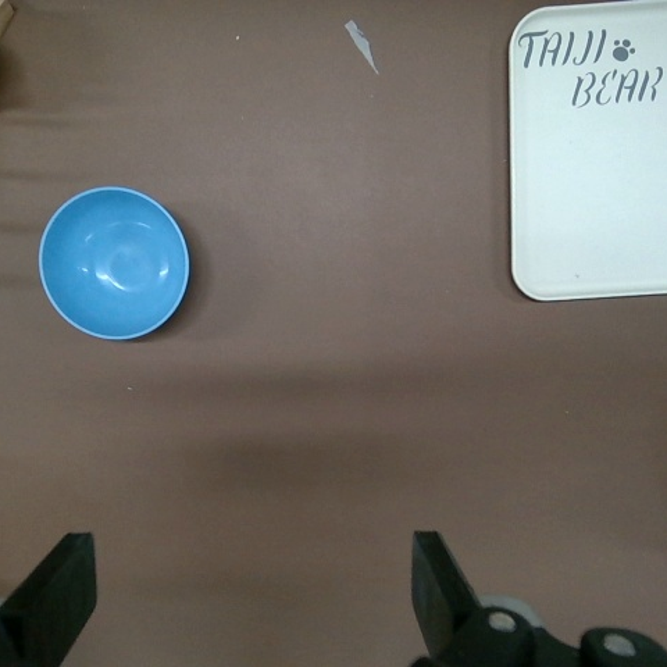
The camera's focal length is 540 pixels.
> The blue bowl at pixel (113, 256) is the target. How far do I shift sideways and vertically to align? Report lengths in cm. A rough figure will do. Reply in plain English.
Just 16 centimeters left and 11 centimeters up.
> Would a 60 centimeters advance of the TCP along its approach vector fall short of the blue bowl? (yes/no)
No.
